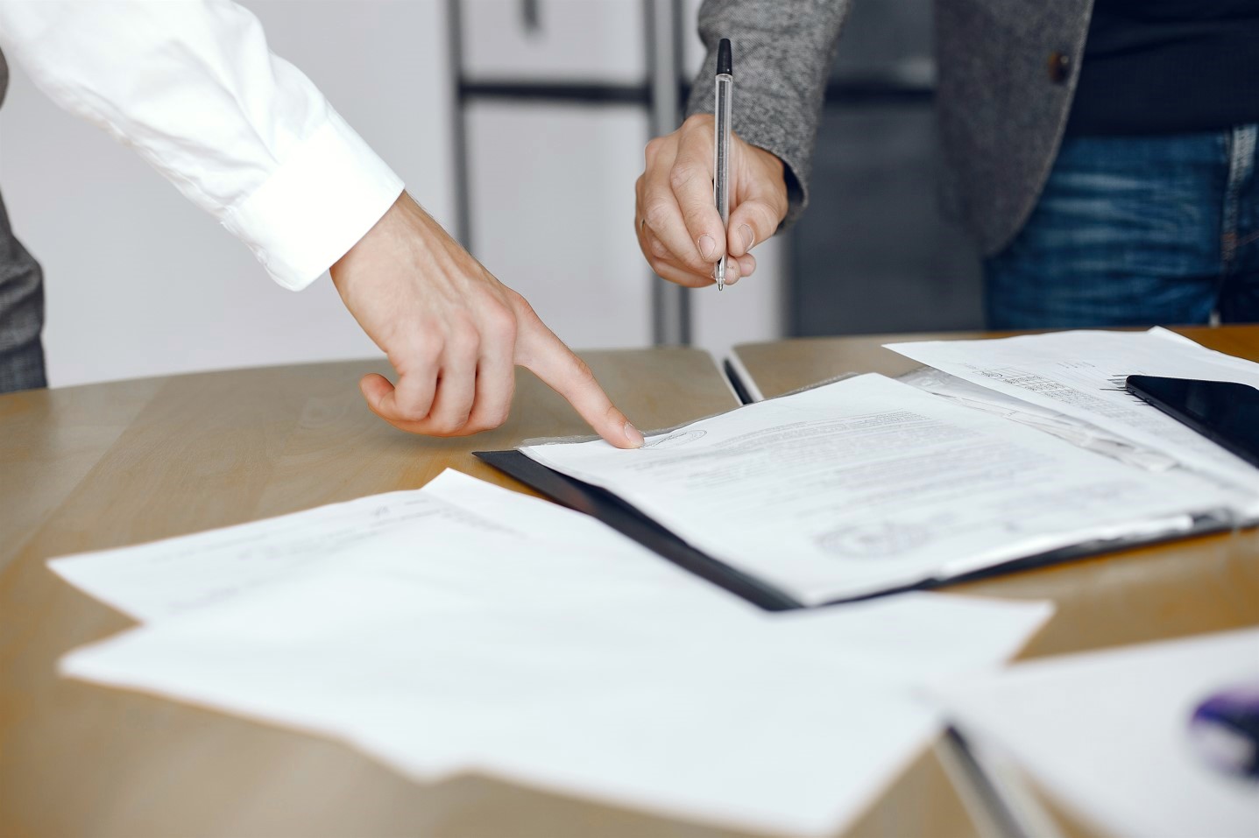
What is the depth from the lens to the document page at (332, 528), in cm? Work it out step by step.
Edge pixels: (49, 570), (598, 524)
True size parallel to the image plane ≈ 25.1 cm
Size in the image = √((598 - 49)² + (570 - 524)²) = 551 px
Focal length ≈ 1010 px
Distance = focal length × true size / size in the image = 1010 × 25.1 / 551 = 46.0 cm
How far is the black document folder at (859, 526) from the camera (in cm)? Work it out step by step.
Edge pixels: (557, 502), (1222, 502)
True size parallel to the image plane ≈ 29.5 cm
Size in the image = 1222 - 557 = 665 px
Distance = focal length × true size / size in the image = 1010 × 29.5 / 665 = 44.8 cm
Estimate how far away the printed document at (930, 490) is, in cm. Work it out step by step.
Edge pixels: (523, 451), (1248, 499)
True size parallel to the image plane ≈ 33.8 cm
Size in the image = √((1248 - 523)² + (499 - 451)²) = 727 px
Distance = focal length × true size / size in the image = 1010 × 33.8 / 727 = 47.0 cm
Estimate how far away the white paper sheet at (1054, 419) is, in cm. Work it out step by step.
Edge pixels: (906, 373), (1175, 467)
True size parallel to the image plane ≈ 16.4 cm
Size in the image = √((1175 - 906)² + (467 - 373)²) = 285 px
Distance = focal length × true size / size in the image = 1010 × 16.4 / 285 = 58.1 cm
